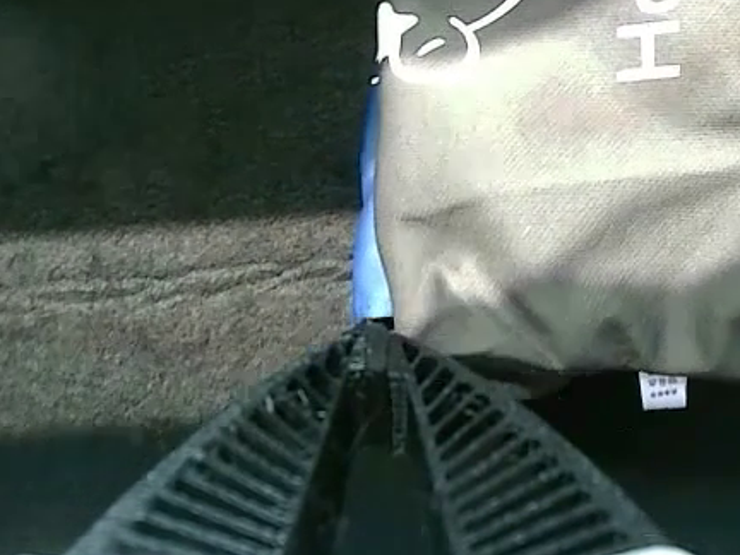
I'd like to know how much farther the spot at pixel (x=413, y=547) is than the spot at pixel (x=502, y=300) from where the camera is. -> Something like 2.5 inches.
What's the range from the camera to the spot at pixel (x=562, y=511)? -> The depth is 3.6 inches.
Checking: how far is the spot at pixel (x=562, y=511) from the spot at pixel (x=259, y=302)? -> I'd say 8.9 inches.
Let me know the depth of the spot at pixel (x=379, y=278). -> That's 10.4 inches.
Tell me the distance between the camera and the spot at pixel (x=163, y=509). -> Maybe 3.7 inches.
